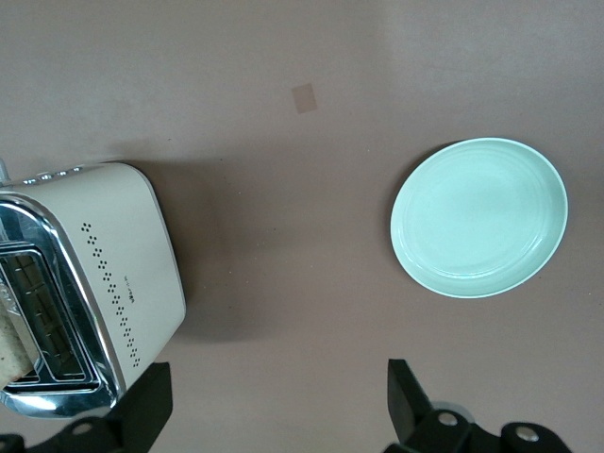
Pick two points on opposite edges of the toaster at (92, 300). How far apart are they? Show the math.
Actual span ~ 26.0 cm
Edges: (92, 167), (92, 409)
Apparent span = 409 - 167 = 242 px
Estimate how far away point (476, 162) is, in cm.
41.6
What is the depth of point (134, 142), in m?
0.460
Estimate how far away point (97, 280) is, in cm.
34.7
